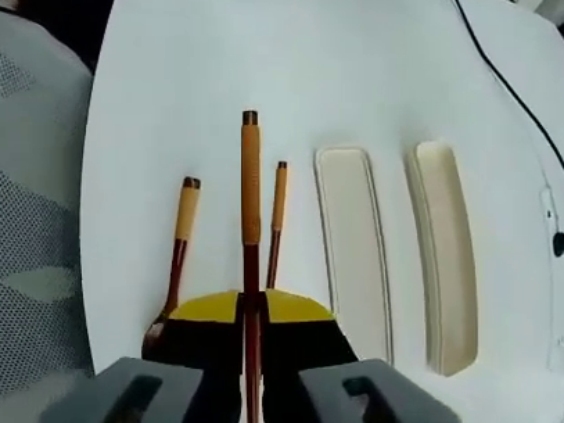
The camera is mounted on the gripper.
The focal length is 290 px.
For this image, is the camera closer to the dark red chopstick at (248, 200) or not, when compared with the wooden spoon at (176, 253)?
yep
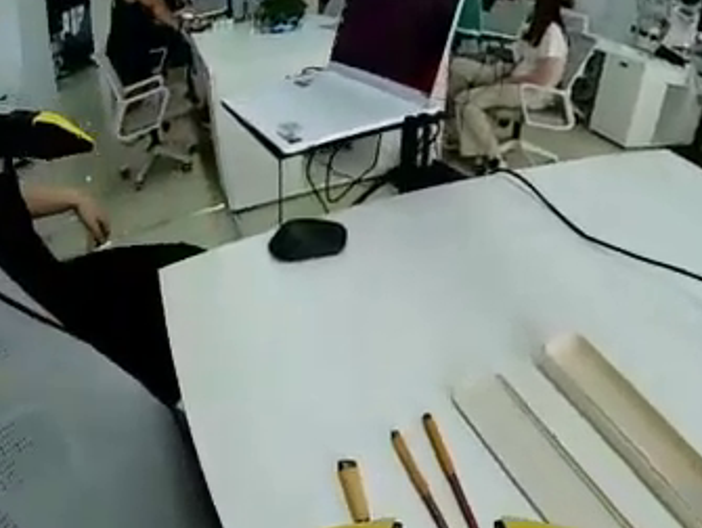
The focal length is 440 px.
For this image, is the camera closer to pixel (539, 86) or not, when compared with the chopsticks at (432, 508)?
nope
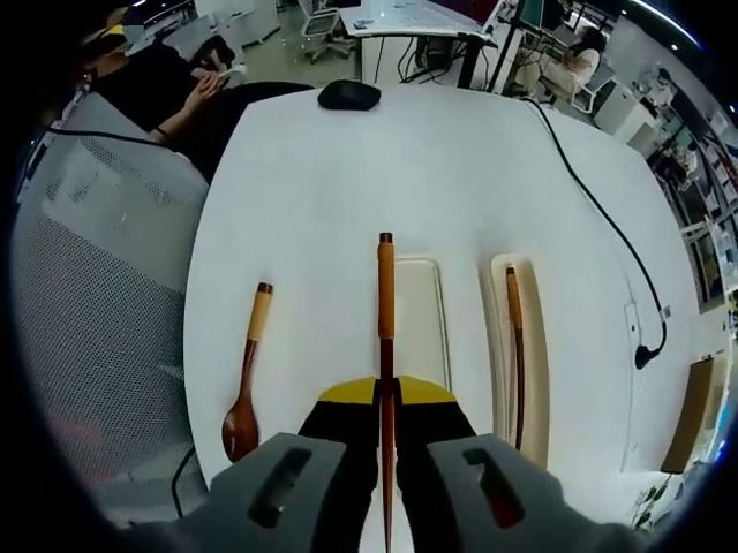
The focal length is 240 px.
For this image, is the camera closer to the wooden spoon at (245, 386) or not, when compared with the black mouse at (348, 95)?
yep
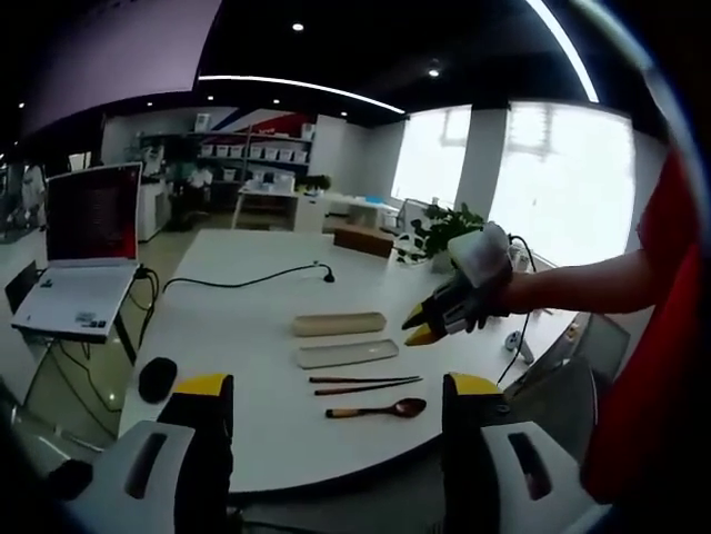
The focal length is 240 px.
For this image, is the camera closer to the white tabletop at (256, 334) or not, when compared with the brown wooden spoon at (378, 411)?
nope
